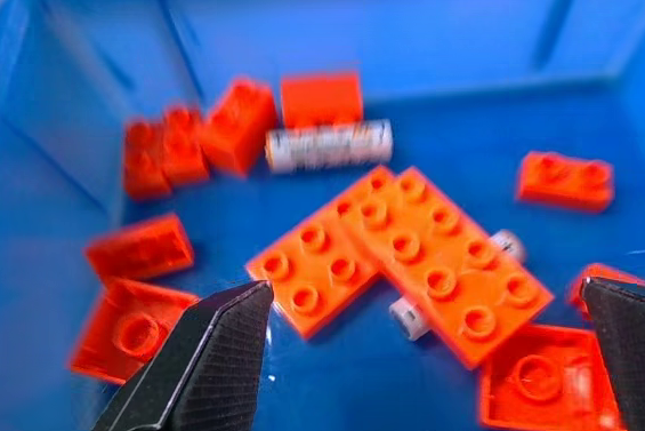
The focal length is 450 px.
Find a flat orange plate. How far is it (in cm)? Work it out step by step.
Position in the image: (426, 260)
Endpoints: (401, 289), (474, 222)
Apparent size = √((474 − 401)² + (289 − 222)²) = 99 px
True size ≈ 3.4 cm
Depth = focal length × true size / apparent size = 450 × 3.4 / 99 = 15.5 cm
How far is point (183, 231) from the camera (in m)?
0.173
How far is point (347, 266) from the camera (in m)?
0.154
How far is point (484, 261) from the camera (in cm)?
13.9
